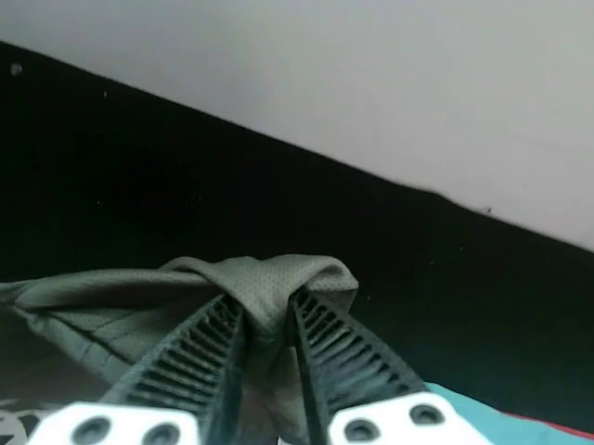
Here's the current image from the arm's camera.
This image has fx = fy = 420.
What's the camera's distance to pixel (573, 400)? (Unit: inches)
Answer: 11.9 in
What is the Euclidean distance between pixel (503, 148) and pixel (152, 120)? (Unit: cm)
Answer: 28.9 cm
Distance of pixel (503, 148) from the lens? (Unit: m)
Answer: 0.335 m
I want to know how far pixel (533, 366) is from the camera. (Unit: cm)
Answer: 31.1 cm
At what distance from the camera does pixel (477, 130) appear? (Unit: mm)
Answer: 328 mm
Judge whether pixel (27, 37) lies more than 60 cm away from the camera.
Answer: Nope
